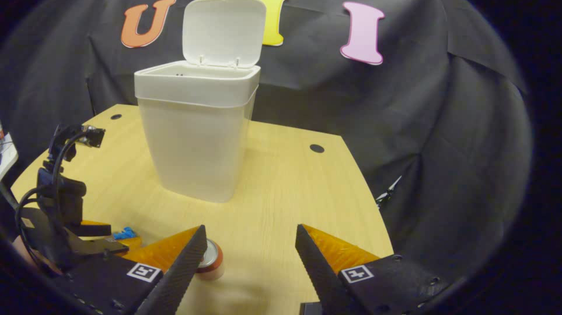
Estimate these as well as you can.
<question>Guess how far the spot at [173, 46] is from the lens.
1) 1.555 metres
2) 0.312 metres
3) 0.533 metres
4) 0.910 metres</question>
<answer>3</answer>
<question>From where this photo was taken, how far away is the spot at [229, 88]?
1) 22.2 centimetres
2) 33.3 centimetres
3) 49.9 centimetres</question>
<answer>1</answer>
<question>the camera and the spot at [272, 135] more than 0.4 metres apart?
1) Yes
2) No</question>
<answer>1</answer>
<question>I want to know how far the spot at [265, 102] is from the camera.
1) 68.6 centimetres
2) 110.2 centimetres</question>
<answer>1</answer>
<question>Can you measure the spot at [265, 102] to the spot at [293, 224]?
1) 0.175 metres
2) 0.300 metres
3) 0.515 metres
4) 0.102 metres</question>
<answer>3</answer>
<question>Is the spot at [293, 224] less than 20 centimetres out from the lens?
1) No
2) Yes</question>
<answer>1</answer>
